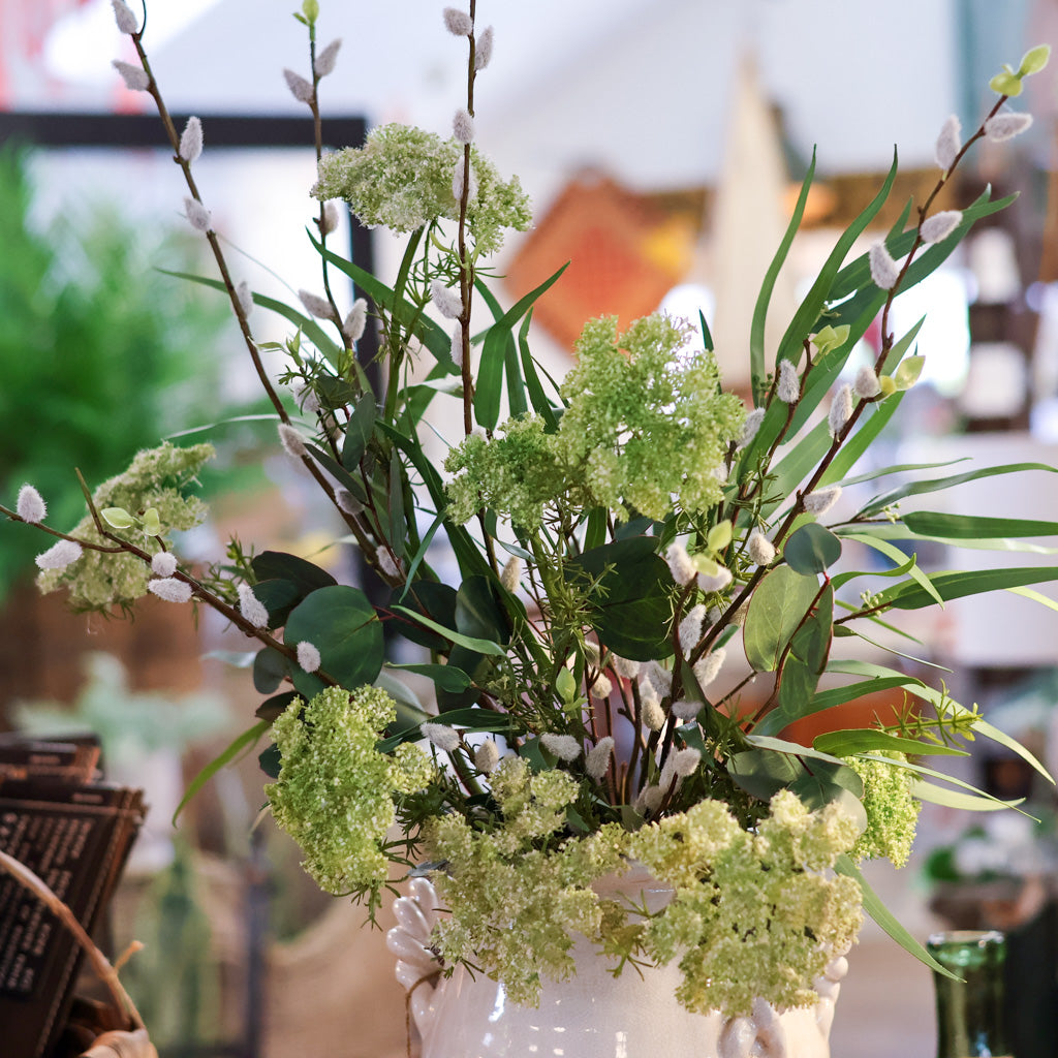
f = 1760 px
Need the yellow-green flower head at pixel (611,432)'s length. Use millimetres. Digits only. 136
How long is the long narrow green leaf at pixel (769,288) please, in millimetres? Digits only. 141
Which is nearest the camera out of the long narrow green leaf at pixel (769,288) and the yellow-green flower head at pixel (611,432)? yellow-green flower head
